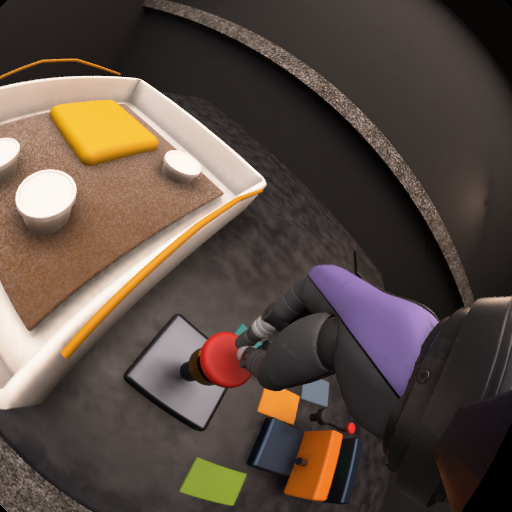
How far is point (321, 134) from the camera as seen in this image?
111.3 cm

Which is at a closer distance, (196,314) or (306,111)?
(196,314)

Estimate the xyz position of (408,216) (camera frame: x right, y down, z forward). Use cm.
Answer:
(99.5, -25.8, 114.2)

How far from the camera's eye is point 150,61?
111.8cm

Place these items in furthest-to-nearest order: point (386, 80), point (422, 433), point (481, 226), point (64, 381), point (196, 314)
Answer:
1. point (481, 226)
2. point (386, 80)
3. point (196, 314)
4. point (64, 381)
5. point (422, 433)

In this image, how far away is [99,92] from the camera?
37.3cm

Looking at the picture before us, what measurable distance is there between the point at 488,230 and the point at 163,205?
1.926 meters

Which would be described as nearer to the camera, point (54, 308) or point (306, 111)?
point (54, 308)

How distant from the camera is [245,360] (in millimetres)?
132

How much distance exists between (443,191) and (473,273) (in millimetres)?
765

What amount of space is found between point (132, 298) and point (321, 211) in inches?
38.28

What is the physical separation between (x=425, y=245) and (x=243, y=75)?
5.508ft

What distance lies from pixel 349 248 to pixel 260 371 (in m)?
1.012

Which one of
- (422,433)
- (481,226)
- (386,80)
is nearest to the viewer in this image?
(422,433)

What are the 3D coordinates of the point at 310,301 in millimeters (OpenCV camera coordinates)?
(28, 23, 106)

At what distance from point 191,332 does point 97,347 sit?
0.128m

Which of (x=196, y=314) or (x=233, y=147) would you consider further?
(x=233, y=147)

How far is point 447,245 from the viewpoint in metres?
1.009

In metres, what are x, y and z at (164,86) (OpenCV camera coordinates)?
(-0.727, -1.347, 1.225)

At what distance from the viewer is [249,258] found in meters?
0.472

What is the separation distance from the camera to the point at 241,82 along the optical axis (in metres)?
1.081

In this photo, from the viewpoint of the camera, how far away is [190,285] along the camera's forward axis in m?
0.339

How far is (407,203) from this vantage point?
1107mm
